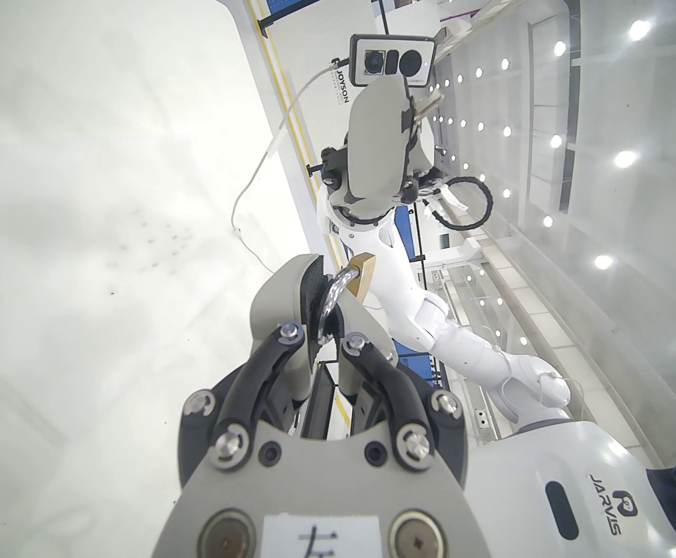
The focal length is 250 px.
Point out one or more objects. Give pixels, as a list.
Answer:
- thin white cable (254, 174)

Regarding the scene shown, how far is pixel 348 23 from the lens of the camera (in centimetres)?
209.6

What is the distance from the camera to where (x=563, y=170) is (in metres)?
5.06

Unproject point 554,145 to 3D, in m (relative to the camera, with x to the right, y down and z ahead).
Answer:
(4.827, -2.869, 5.061)

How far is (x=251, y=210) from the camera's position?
1.525ft

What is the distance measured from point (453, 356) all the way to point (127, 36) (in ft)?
2.26

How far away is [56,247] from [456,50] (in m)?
9.78

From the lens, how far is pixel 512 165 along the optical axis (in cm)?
607.9

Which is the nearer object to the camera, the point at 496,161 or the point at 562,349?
the point at 562,349

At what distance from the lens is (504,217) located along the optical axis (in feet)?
22.11

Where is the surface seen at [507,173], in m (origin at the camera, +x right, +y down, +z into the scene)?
(4.583, -2.722, 6.276)

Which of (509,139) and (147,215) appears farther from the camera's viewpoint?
(509,139)

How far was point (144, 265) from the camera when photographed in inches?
9.67

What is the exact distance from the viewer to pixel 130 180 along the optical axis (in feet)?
0.78

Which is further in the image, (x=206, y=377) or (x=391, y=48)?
(x=206, y=377)

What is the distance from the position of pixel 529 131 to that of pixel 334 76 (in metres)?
5.60

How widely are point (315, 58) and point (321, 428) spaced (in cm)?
336.0

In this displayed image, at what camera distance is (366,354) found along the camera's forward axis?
89 millimetres
